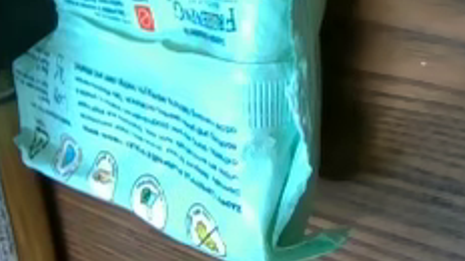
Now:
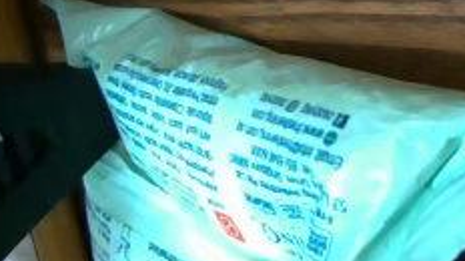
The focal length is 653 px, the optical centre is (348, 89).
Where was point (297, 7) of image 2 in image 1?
out of view
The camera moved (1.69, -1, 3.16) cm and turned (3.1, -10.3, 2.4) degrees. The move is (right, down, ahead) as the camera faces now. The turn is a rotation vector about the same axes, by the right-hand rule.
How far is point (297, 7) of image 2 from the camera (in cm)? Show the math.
In image 1: out of view, so can't triangulate
Estimated depth ≈ 10.9 cm
